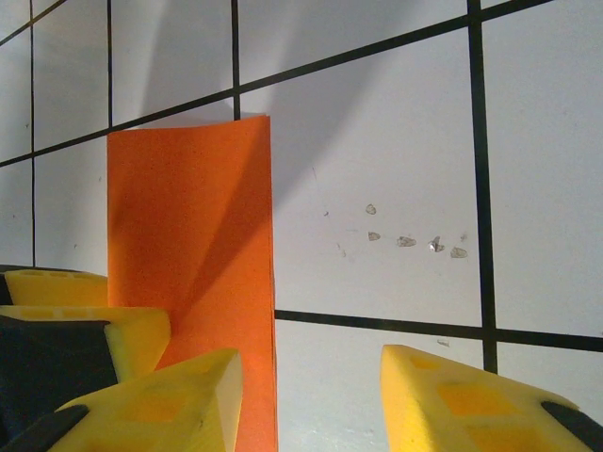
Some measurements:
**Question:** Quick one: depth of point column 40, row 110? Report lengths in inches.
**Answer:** 10.5 inches.

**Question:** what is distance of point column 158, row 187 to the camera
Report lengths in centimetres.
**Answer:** 19.6 centimetres.

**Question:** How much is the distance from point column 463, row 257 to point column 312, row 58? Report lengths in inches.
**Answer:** 3.8 inches.

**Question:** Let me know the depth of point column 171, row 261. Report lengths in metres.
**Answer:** 0.191 metres.

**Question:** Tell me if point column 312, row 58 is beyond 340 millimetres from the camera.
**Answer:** No.

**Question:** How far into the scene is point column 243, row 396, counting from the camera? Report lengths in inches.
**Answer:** 6.5 inches.

